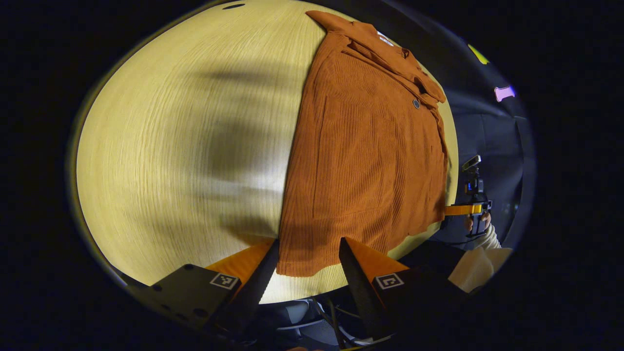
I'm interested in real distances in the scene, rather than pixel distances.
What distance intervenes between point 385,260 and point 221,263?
0.11 meters

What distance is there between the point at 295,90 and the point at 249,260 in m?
0.17

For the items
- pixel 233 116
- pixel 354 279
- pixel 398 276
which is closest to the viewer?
pixel 398 276

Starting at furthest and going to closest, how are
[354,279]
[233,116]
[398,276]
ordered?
[233,116], [354,279], [398,276]

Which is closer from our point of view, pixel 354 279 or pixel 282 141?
pixel 354 279

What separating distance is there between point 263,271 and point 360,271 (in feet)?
0.21

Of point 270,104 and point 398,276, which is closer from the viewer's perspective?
point 398,276

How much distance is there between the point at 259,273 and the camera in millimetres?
78

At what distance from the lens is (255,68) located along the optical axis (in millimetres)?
112

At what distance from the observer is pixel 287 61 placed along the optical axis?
0.12 m

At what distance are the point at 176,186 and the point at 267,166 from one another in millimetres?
91

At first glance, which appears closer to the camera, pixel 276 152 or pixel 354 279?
pixel 354 279

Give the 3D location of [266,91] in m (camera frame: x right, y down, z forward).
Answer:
(-0.042, -0.095, 0.123)

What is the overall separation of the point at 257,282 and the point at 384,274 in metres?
0.08

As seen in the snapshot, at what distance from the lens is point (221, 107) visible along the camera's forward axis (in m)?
0.11

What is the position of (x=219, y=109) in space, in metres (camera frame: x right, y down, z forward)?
(-0.081, -0.070, 0.109)

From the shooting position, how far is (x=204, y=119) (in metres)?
0.10

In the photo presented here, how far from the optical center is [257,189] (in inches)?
5.30

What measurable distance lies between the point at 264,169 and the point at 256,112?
61 millimetres

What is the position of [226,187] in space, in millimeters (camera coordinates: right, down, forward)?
(-74, 8, 123)

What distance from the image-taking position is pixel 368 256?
9.6 cm

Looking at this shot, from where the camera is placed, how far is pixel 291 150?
0.14m

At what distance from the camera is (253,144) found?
0.419 feet
